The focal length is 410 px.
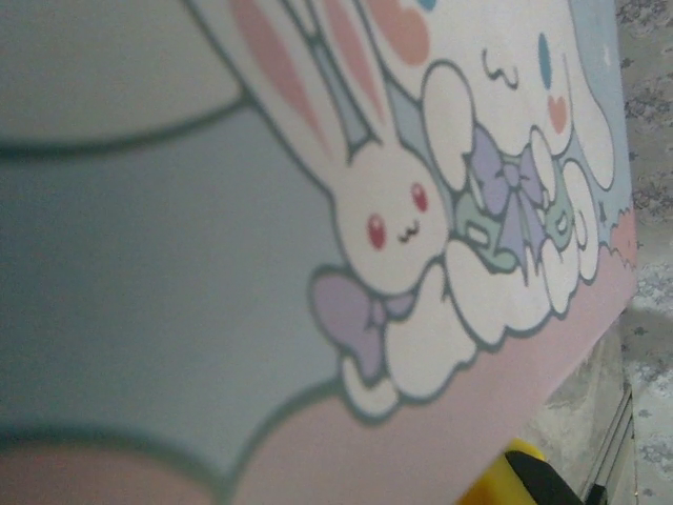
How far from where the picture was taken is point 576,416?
365 millimetres

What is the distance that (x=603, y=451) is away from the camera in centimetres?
43.9

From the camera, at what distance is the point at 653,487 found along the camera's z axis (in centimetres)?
55.1

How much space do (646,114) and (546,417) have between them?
41.6 centimetres

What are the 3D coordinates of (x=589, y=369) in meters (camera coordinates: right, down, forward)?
(0.251, 0.115, 0.402)

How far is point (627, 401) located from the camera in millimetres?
535

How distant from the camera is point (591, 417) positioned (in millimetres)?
408

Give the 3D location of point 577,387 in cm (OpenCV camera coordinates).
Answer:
(22.0, 12.2, 36.9)

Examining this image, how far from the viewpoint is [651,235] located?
51.2 centimetres

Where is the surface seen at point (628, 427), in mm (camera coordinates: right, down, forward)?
(384, 228, 533)

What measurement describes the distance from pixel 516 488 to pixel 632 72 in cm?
61.9

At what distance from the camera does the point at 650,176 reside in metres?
0.50

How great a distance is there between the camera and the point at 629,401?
542 mm

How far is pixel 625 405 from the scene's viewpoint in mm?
525
